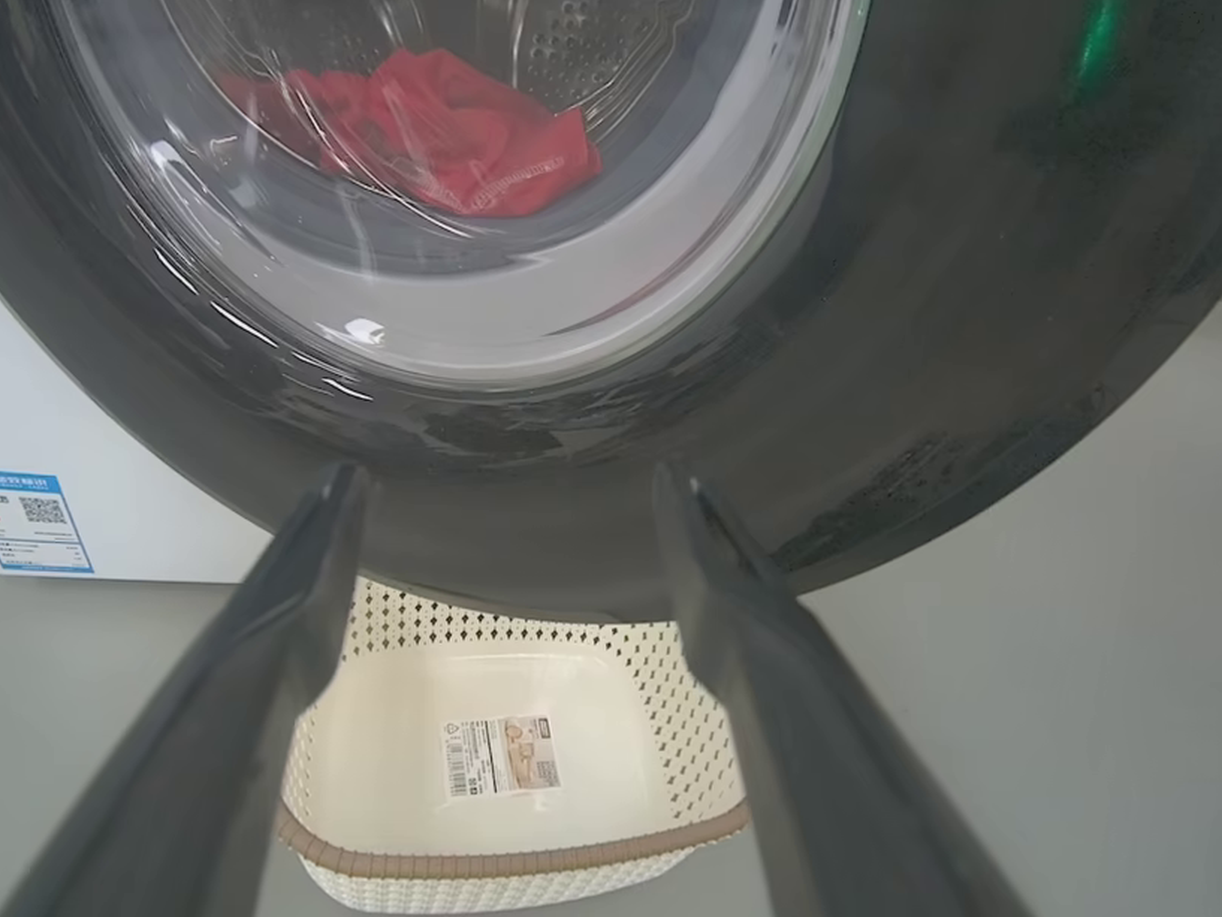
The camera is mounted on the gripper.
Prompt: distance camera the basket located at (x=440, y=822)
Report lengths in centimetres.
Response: 48.7 centimetres from the camera.

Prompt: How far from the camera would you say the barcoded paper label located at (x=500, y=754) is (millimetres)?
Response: Its depth is about 529 millimetres.

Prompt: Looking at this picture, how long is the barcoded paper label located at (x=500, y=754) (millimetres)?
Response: Best guess, 81 millimetres.

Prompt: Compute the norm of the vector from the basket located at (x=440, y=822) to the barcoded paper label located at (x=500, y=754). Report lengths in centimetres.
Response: It comes to 6.4 centimetres.

